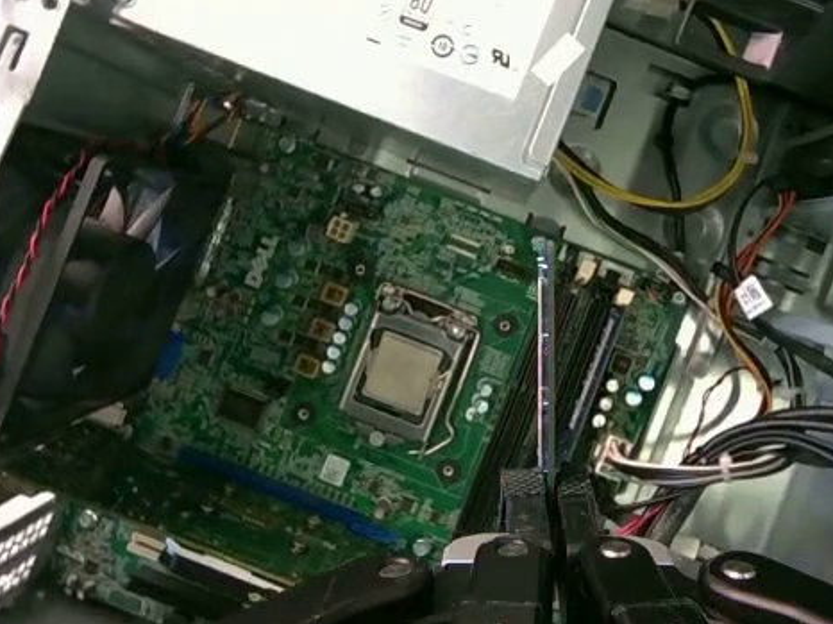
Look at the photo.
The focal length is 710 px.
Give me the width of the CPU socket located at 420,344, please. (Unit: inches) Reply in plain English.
In reality, the CPU socket located at 420,344 is 1.9 inches wide.
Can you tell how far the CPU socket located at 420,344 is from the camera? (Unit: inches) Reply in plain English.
Looking through the camera, the CPU socket located at 420,344 is about 13.2 inches away.
